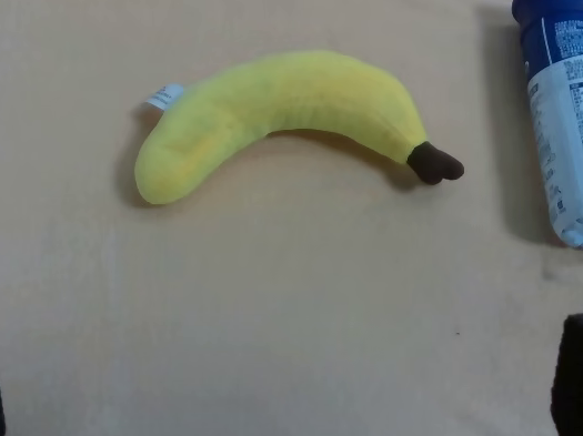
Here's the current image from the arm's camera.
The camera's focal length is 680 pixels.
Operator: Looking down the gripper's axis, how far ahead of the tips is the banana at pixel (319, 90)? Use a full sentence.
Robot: In the gripper's forward direction, the gap from the tips to the banana at pixel (319, 90) measures 11 in.
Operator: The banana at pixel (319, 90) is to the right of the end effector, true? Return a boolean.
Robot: true
